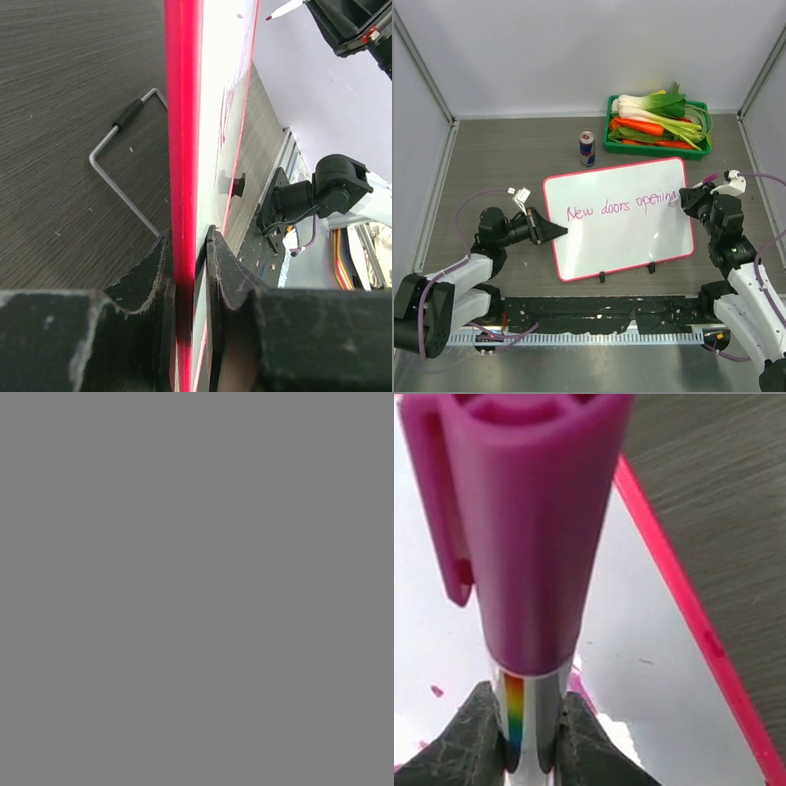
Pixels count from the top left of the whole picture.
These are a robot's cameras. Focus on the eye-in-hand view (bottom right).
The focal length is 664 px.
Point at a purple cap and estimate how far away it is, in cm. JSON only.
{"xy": [523, 472], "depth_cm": 4.0}
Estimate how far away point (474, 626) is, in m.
0.20
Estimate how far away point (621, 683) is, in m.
0.19
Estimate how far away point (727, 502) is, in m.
0.33
